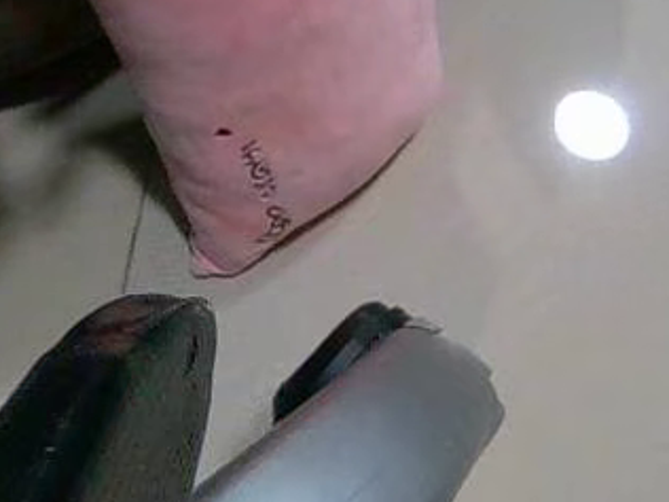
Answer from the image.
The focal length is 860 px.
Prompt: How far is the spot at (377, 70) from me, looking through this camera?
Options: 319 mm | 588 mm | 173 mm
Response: 588 mm

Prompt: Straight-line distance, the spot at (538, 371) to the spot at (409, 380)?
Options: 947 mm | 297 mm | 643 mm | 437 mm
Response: 437 mm

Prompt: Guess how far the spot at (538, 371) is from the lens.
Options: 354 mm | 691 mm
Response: 691 mm

